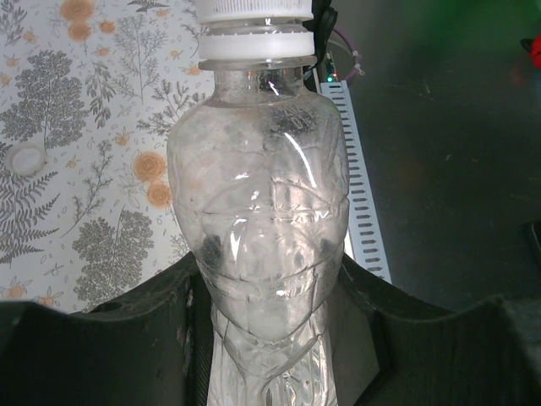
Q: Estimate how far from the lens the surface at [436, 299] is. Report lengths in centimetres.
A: 39.4 centimetres.
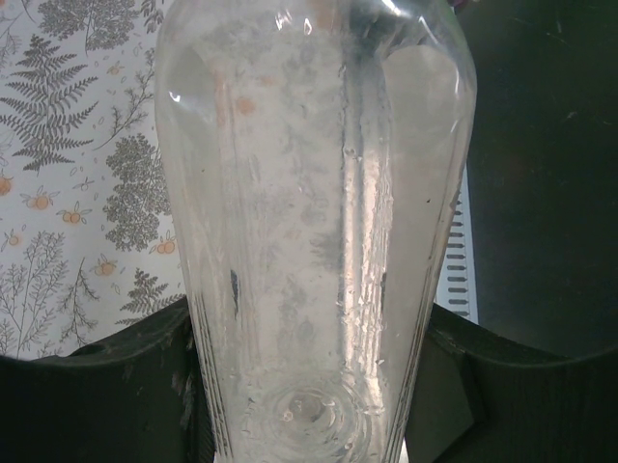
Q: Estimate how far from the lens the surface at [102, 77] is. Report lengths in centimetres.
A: 39.7 centimetres.
